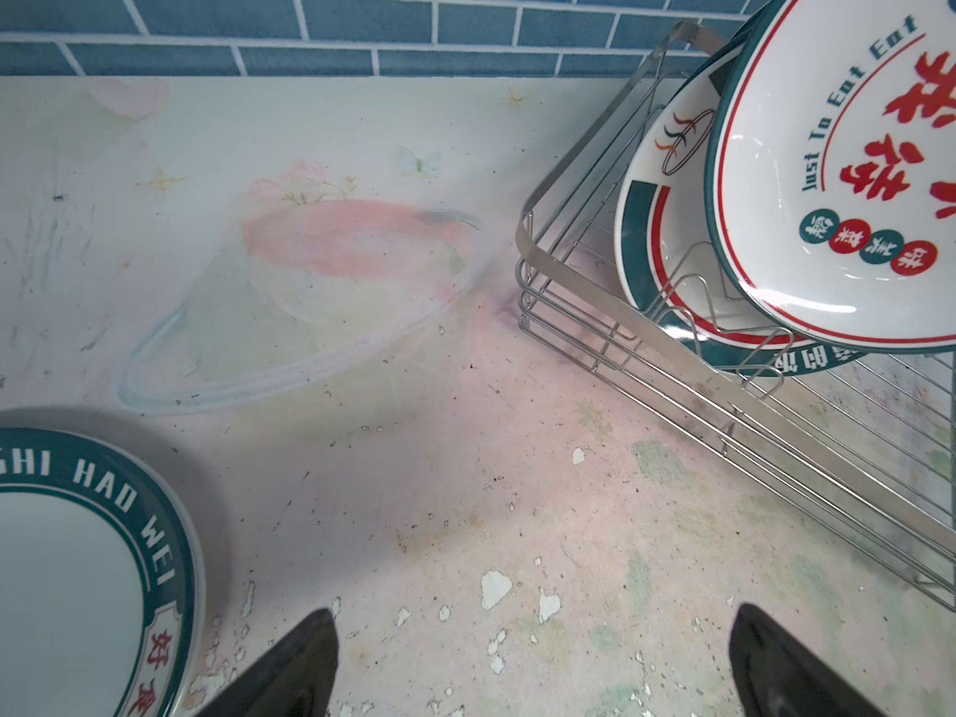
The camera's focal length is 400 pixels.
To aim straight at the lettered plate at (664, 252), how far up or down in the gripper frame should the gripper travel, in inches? Roughly 1.6 inches up.
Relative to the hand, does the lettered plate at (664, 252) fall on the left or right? right
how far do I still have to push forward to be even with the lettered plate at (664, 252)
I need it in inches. Still 9.3 inches.
